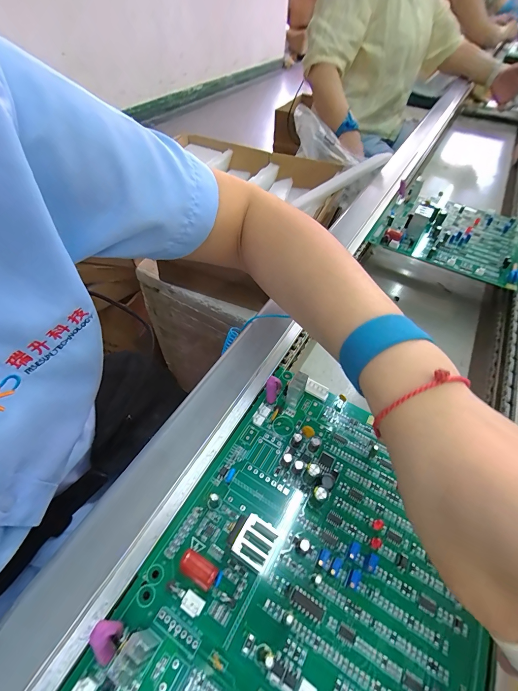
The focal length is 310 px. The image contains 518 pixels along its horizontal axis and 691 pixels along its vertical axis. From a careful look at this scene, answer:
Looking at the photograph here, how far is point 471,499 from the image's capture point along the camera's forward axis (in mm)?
105

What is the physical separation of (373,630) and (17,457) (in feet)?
0.78

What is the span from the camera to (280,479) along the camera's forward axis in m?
0.22

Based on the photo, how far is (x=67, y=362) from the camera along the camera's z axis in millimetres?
215

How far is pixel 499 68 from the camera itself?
2.995ft

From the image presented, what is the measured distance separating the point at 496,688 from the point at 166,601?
18.0 centimetres

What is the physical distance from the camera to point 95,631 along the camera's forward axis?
6.02 inches

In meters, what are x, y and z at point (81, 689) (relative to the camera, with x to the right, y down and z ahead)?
(-0.088, 0.170, 0.154)

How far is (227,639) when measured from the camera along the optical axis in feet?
0.56

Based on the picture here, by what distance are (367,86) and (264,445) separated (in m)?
1.21

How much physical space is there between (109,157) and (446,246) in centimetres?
41.5

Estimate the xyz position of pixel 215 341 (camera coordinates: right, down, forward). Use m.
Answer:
(-0.105, -0.009, 0.751)

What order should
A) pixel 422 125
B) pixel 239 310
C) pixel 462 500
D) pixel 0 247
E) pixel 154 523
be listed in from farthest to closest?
1. pixel 422 125
2. pixel 239 310
3. pixel 154 523
4. pixel 0 247
5. pixel 462 500

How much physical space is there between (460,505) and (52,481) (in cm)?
25.1

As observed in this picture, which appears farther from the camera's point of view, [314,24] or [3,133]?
[314,24]

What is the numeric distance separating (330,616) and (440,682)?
61 mm

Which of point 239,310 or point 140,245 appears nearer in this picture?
point 140,245

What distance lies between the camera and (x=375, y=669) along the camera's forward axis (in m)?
0.17

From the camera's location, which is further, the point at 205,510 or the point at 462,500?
the point at 205,510

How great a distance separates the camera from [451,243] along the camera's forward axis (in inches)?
16.72

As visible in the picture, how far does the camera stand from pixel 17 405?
0.20 metres

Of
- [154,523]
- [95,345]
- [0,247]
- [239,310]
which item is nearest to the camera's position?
[0,247]

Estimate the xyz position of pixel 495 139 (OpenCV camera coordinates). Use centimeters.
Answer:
(77.6, -67.5, 102.2)
